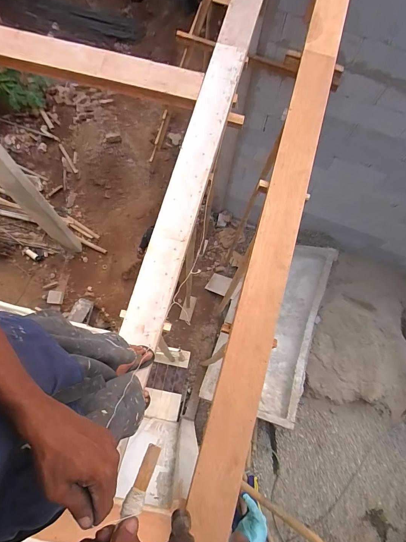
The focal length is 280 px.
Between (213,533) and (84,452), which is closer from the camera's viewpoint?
(84,452)

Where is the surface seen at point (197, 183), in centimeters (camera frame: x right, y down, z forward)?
(-3.3, -42.3, 157.8)

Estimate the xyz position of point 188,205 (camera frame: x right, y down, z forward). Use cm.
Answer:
(-7.7, -29.4, 149.5)

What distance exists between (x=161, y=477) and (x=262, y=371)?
4.246ft

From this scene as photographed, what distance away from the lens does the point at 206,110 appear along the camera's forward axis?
5.691 feet

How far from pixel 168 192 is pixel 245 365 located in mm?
954

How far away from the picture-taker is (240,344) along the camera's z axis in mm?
1181

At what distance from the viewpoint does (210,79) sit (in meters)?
1.813

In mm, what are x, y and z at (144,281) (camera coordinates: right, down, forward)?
(-285, 76, 1356)

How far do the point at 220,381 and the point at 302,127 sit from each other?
1.343 metres

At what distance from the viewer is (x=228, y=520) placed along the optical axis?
88.1 cm

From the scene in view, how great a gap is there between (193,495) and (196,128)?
1756 mm

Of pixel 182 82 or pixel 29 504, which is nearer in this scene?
pixel 29 504

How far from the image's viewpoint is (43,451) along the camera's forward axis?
23.5 centimetres

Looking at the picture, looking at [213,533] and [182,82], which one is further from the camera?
[182,82]

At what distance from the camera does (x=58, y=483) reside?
0.226m

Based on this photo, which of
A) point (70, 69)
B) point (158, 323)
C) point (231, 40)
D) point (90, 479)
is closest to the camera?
point (90, 479)

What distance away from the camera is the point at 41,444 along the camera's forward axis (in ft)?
0.779

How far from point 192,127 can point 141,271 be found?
0.850 meters

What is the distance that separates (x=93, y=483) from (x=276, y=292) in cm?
112.5

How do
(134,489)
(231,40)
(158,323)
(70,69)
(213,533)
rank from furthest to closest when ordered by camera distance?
(231,40) > (70,69) > (158,323) > (213,533) > (134,489)

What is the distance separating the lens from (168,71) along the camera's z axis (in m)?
1.776

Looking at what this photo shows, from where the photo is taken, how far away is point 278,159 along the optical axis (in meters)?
1.572
